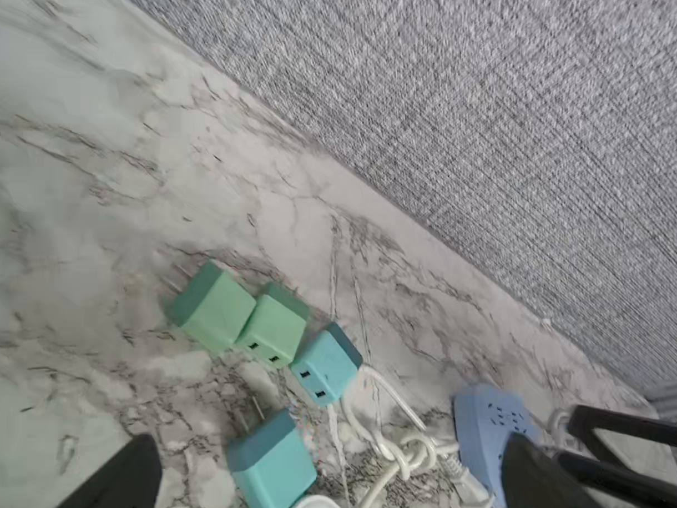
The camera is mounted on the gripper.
The real width of the teal plug at (x=268, y=459) is roughly 4.4 cm.
The range from the camera to the teal plug at (x=268, y=459) is 21.7 cm.
